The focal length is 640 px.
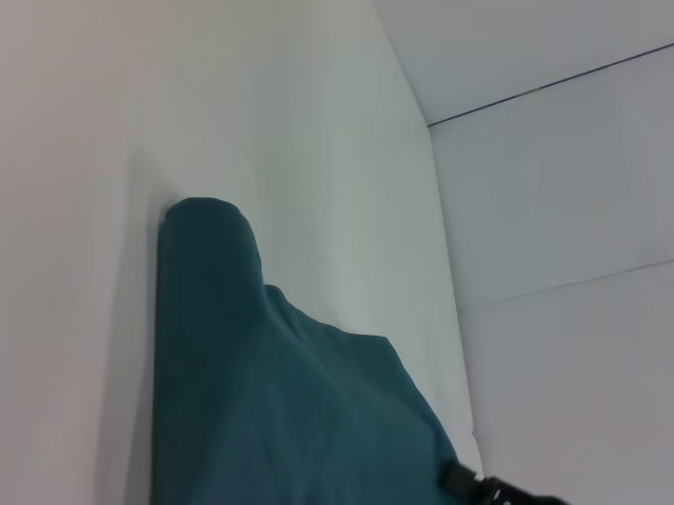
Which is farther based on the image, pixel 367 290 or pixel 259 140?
pixel 367 290

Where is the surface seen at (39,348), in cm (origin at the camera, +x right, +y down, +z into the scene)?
(-9.6, 3.0, 21.4)

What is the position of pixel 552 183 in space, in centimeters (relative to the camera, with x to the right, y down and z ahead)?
(35.4, -11.7, 102.7)

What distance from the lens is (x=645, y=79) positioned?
1.044m

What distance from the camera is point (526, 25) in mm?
1013

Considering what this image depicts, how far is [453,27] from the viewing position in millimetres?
1013

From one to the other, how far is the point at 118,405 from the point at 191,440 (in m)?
0.036

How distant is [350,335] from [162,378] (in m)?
0.221

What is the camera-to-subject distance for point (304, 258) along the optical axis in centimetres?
45.6

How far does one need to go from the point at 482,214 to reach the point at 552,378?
0.304 m

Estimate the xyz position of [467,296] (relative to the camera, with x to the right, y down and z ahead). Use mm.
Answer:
(215, 62, 1009)

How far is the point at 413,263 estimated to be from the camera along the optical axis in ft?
2.590

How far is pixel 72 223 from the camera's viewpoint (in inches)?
9.58

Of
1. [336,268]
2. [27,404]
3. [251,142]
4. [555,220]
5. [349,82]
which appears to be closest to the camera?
[27,404]

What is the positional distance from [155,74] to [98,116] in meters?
0.064

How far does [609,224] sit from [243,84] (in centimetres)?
69.8

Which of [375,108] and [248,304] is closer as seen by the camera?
[248,304]

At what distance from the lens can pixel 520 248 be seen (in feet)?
3.283

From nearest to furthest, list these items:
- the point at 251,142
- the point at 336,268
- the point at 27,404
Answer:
the point at 27,404 < the point at 251,142 < the point at 336,268

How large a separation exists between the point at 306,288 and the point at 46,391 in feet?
0.811

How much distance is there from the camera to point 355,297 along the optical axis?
1.782ft

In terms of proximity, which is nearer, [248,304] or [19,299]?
[19,299]

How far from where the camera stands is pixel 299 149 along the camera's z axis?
50.5 centimetres
